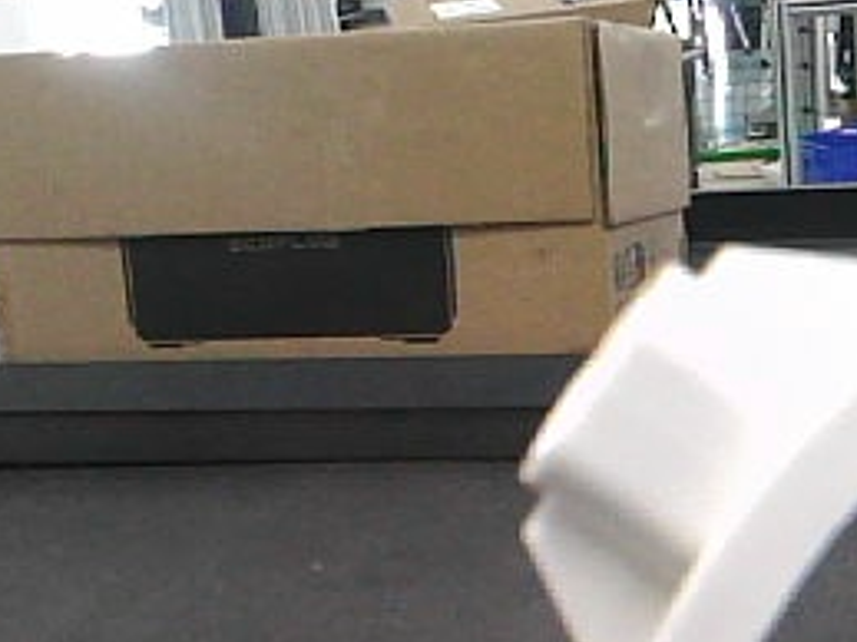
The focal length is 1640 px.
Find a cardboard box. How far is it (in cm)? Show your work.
Location: (372, 193)
Endpoints: (320, 36), (332, 357)
Size in the image = √((332 − 320)² + (357 − 36)²) = 321 px
Physical size ≈ 21.5 cm
Distance from the camera = focal length × physical size ÷ size in the image = 1640 × 21.5 ÷ 321 = 109.8 cm
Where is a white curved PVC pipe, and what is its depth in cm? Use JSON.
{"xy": [762, 392], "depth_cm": 8.7}
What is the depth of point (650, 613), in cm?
8.7
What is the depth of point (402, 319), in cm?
110.1
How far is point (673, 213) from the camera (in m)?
1.207
